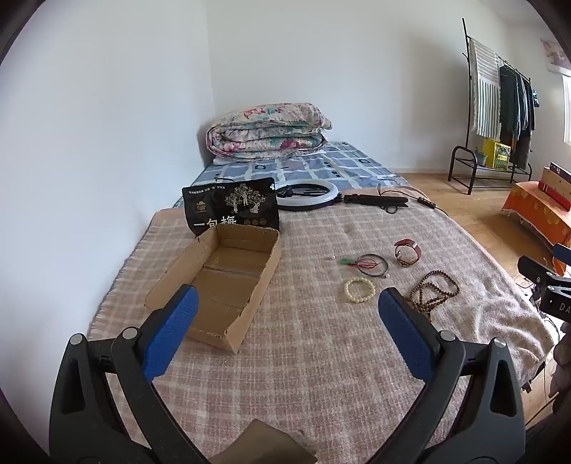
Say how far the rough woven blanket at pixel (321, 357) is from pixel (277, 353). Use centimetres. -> 6.5 centimetres
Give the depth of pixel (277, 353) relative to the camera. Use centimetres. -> 28.8 centimetres
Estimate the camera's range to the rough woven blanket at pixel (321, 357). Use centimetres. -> 27.7 centimetres
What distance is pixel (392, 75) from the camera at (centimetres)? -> 140.4 centimetres
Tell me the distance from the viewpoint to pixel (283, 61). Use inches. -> 53.0 inches
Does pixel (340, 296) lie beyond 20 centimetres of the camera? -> Yes
